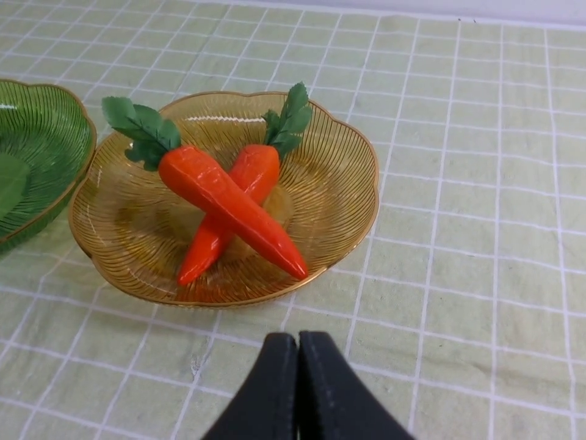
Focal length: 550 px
What distance separates point (157, 283) from the camera? Tell me briefly. Looks like 16.8 in.
Compare point (55, 206) with point (547, 108): which one is closer to the camera? Tell me briefly. It looks like point (55, 206) is nearer.
camera to point (70, 341) distance pls
Tell me briefly. I'd say 15.9 in.
Determine whether point (77, 311) is positioned at a distance of less than 9 in from the camera. no
Depth reading at point (138, 238)? Tell me briefly. 18.3 in, roughly.
